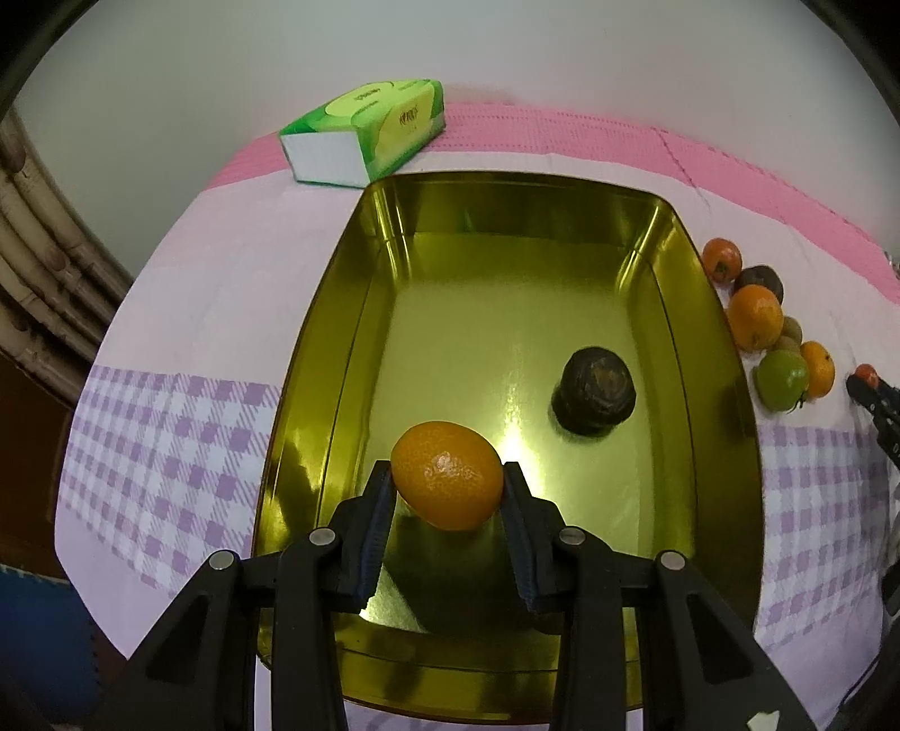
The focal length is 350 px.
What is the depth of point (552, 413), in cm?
15.5
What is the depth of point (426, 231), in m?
0.208
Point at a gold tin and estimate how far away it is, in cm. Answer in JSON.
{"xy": [314, 314], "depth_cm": 13.0}
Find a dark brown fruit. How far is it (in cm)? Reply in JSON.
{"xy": [595, 389], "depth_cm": 13.3}
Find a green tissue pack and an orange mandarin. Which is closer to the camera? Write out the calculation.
Green tissue pack: pixel (365, 130), depth: about 20.3 cm
Orange mandarin: pixel (446, 482), depth: about 10.3 cm
Depths: 10.3 < 20.3
Closer to the camera: orange mandarin
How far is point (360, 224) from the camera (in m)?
0.164
